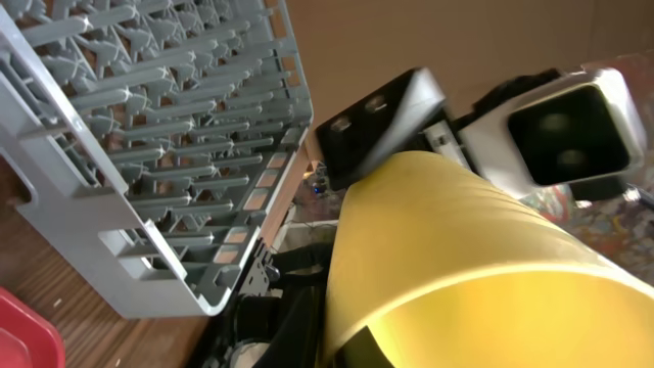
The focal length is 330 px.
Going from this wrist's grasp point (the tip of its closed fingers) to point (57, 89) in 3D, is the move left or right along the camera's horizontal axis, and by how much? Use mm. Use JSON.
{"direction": "left", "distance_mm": 164}

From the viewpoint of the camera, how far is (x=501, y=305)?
11.0 cm

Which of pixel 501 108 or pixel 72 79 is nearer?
pixel 501 108

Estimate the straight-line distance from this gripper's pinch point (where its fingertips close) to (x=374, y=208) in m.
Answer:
0.031

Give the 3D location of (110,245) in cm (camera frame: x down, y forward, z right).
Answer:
(5.0, 27.1, -17.8)

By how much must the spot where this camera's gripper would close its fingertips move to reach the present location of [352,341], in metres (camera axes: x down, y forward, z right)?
(-0.004, -0.033, 0.006)

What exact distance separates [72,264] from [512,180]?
0.350 meters

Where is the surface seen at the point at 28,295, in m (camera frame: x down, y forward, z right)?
(0.087, 0.258, -0.235)

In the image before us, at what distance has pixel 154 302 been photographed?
314mm

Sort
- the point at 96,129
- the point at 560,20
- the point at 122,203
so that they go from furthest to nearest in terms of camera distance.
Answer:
1. the point at 560,20
2. the point at 96,129
3. the point at 122,203

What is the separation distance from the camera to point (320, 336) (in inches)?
2.99

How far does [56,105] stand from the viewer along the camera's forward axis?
0.199m

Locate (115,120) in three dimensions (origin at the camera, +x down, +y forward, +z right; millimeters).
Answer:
(-68, 341, -219)

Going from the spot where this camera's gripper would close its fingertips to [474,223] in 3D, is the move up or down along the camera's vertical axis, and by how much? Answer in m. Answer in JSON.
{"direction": "up", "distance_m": 0.025}

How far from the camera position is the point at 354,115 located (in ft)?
0.529

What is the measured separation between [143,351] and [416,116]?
0.381 m

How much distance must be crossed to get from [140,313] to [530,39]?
0.860m

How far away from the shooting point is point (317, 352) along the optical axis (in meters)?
0.071

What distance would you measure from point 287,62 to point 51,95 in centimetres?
48.6

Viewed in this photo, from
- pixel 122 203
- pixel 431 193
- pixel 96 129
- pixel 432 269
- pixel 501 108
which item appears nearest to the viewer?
pixel 432 269

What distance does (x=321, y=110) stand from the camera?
2.803ft

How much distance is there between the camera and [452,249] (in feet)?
0.221

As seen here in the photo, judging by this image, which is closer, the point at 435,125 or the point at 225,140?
the point at 435,125

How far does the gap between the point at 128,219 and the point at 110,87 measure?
149 millimetres

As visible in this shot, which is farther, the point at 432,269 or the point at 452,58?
the point at 452,58

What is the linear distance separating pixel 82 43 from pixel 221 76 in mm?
192

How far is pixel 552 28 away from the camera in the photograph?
696mm
